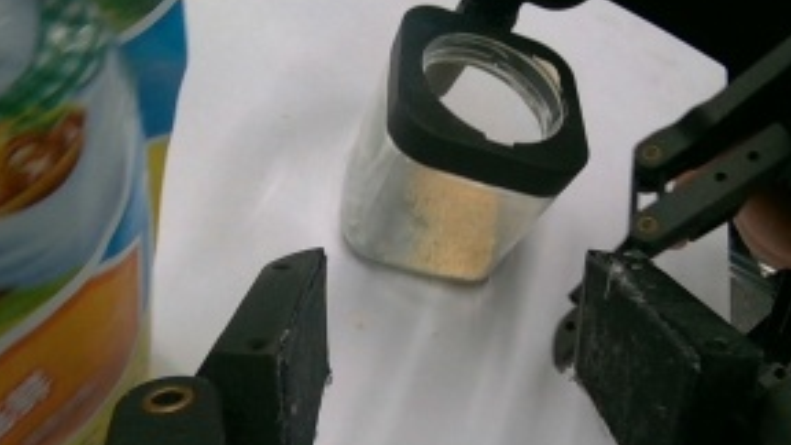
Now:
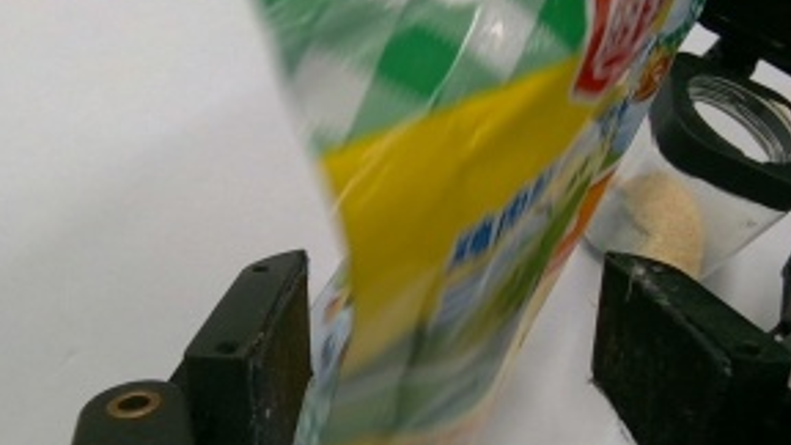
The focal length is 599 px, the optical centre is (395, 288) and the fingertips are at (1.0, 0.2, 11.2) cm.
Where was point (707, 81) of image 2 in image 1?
[460, 39]
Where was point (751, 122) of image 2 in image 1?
[517, 81]
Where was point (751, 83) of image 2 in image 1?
[512, 37]
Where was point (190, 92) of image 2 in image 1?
out of view
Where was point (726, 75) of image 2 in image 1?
[482, 31]
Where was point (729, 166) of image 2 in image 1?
[474, 154]
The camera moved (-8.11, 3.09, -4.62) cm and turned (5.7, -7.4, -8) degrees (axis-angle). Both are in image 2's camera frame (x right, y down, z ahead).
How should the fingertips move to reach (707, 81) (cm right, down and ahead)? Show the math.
Same point in image 1: (460, 39)
Lens distortion: small
Corrected for the turn = (460, 39) rotated by (-5.7, 7.4, 8) degrees = (566, 117)
Disparity in x = 566 − 707 = -141 px
Pixels from centre = 566 − 395 = 171 px
Depth = (focal length × move right − pixels from centre × move ahead) ÷ disparity = (599 × (-8.11) − 171 × (-4.62)) ÷ (-141) = (-4857.89 − (-790.02)) ÷ (-141) = -4067.87 ÷ (-141) = 28.9 cm
Right of the camera ≈ 15.2 cm
Down from the camera ≈ -10.1 cm
Offset = (right, down, depth) − fingertips = (15.2, -10.1, 28.9) − (1.0, 0.2, 11.2) = (14.2, -10.3, 17.7) cm
Between the fingers? no
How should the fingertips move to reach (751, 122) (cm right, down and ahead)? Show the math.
Same point in image 1: (517, 81)
Lens distortion: small
Corrected for the turn = (517, 81) rotated by (-5.7, 7.4, 8) degrees = (620, 163)
Disparity in x = 620 − 751 = -131 px
Pixels from centre = 620 − 395 = 225 px
Depth = (focal length × move right − pixels from centre × move ahead) ÷ disparity = (599 × (-8.11) − 225 × (-4.62)) ÷ (-131) = (-4857.89 − (-1039.5)) ÷ (-131) = -3818.39 ÷ (-131) = 29.1 cm
Right of the camera ≈ 17.4 cm
Down from the camera ≈ -8.2 cm
Offset = (right, down, depth) − fingertips = (17.4, -8.2, 29.1) − (1.0, 0.2, 11.2) = (16.4, -8.4, 17.9) cm
Between the fingers? no
